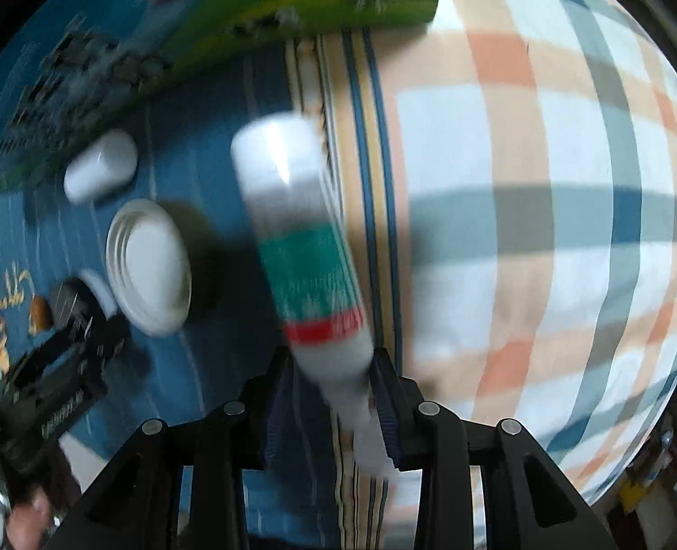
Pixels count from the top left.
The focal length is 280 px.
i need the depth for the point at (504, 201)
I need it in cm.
9.2 cm.
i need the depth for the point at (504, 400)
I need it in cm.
12.0 cm.
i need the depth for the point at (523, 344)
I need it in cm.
10.9 cm.
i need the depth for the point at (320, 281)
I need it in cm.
9.1 cm.
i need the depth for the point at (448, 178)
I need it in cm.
9.5 cm.
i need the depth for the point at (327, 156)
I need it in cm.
10.3 cm.
